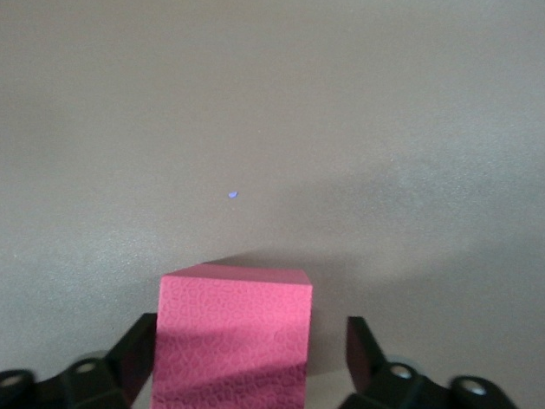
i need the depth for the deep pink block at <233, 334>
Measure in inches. Maybe 5.0 inches.
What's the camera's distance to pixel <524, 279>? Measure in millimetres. About 184 millimetres from the camera.
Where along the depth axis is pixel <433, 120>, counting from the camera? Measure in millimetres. Maybe 193 millimetres.
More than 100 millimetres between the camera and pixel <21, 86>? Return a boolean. true
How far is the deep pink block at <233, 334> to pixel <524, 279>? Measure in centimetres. approx 16.6 centimetres
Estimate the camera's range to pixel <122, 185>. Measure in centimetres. Approximately 19.4 centimetres.
